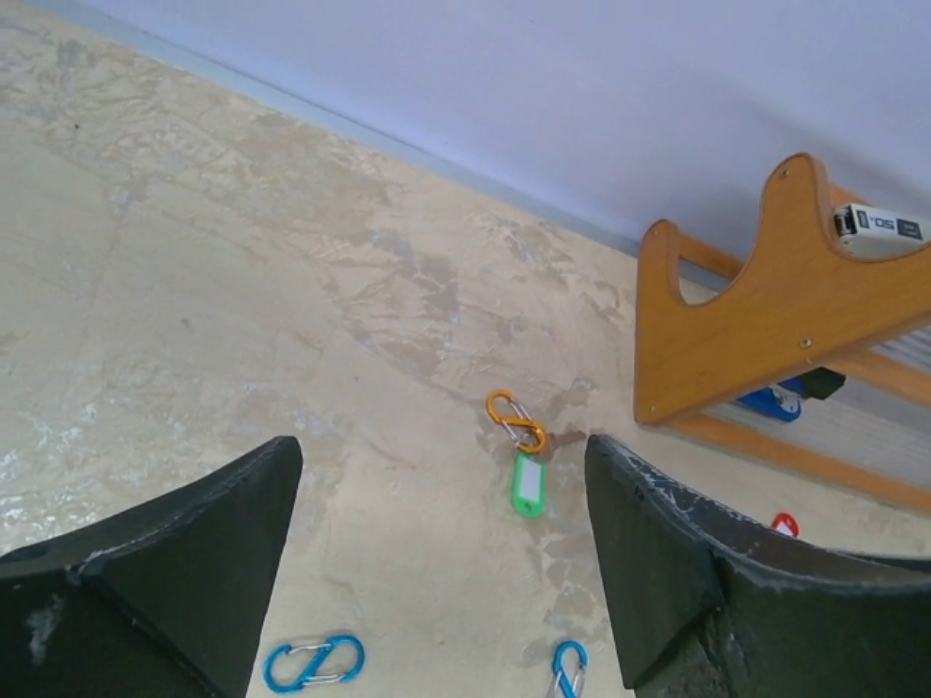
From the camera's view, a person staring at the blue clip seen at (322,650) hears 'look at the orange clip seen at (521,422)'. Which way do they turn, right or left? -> right
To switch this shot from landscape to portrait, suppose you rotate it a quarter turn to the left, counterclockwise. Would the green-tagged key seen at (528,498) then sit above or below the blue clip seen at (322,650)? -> above
